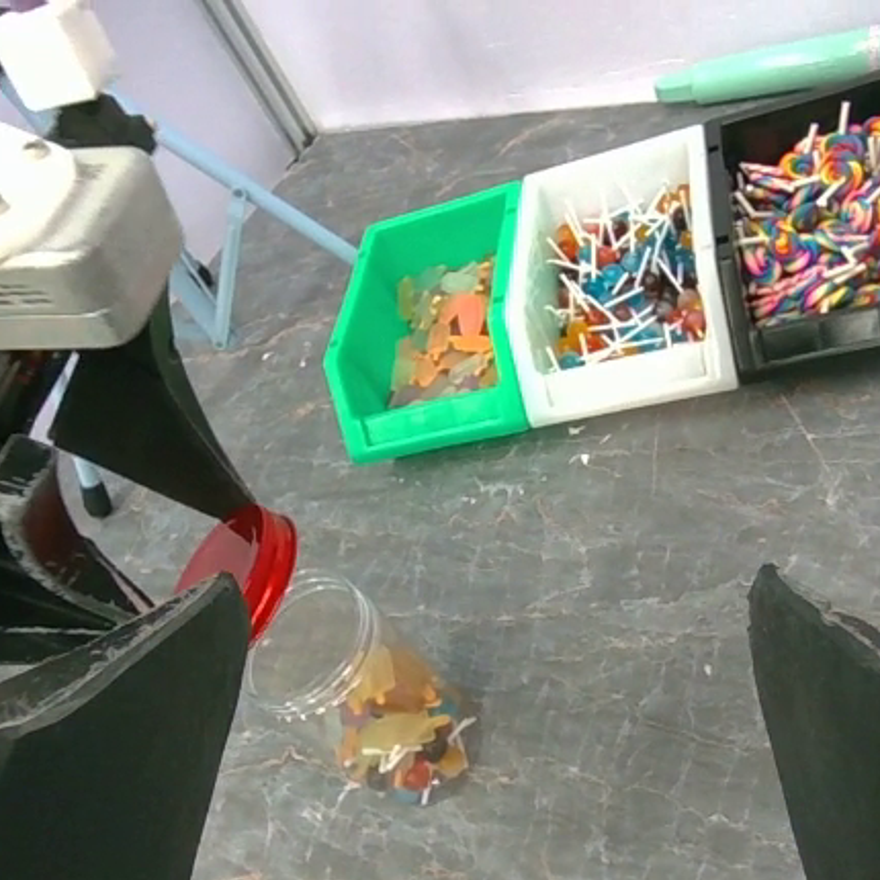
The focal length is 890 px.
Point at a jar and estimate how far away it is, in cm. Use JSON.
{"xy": [338, 674], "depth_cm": 35.0}
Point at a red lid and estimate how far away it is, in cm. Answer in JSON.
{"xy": [246, 551], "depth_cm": 30.9}
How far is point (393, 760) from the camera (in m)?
0.396
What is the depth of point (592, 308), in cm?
55.9
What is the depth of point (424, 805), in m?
0.425
